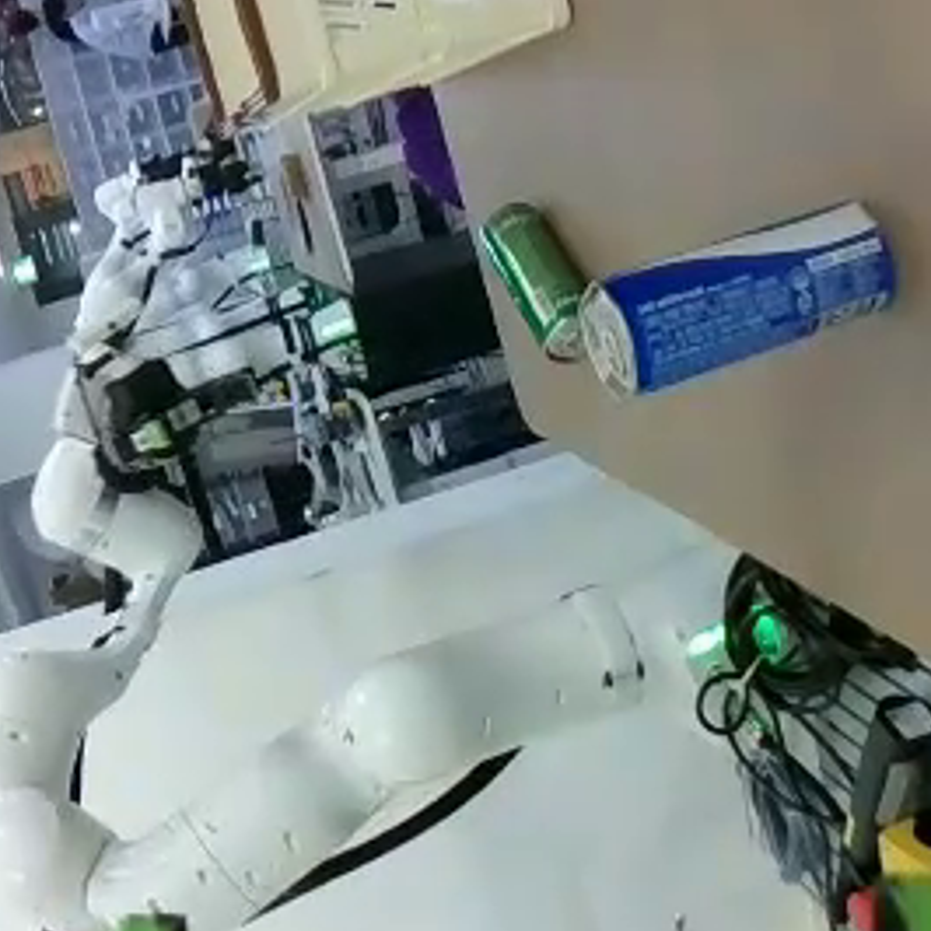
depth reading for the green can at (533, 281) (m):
0.914
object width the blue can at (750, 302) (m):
0.049
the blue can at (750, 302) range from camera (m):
0.504
